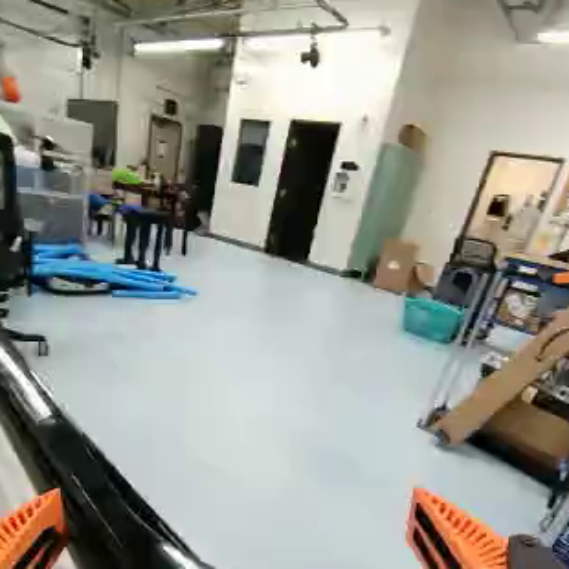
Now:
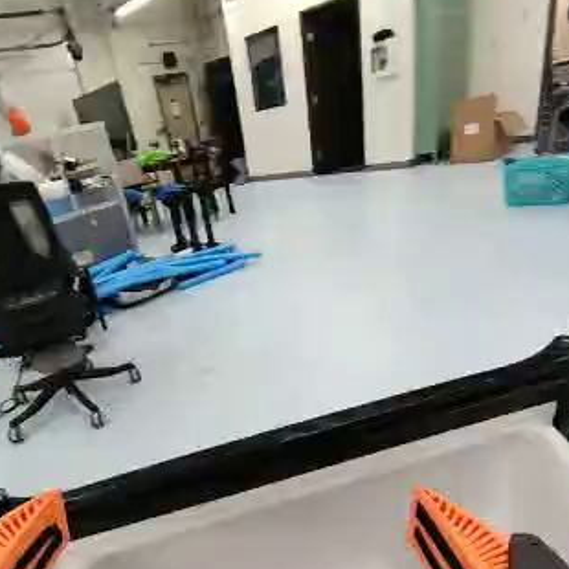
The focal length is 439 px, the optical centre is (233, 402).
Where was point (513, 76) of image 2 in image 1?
[435, 238]
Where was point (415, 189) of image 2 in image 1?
[339, 294]
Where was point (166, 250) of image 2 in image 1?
[110, 259]
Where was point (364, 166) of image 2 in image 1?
[306, 261]
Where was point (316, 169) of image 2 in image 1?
[266, 248]
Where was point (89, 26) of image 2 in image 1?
[107, 45]
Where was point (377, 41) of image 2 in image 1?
[343, 168]
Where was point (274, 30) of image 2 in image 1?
[266, 124]
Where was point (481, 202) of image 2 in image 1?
[383, 321]
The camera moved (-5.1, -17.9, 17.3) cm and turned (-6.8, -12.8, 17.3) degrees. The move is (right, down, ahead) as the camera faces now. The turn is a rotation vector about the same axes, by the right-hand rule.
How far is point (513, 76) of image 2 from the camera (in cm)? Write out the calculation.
Same point in image 1: (435, 238)
Lens distortion: too large to triangulate
Depth by eye ≈ 531.7 cm
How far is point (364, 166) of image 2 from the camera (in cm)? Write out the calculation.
Same point in image 1: (306, 261)
Lens distortion: small
Corrected for the turn = (306, 261) rotated by (6.8, 12.8, -17.3) degrees = (357, 159)
Disparity in x = 357 - 364 = -7 px, too small to triangulate
Depth by eye ≈ 635.7 cm
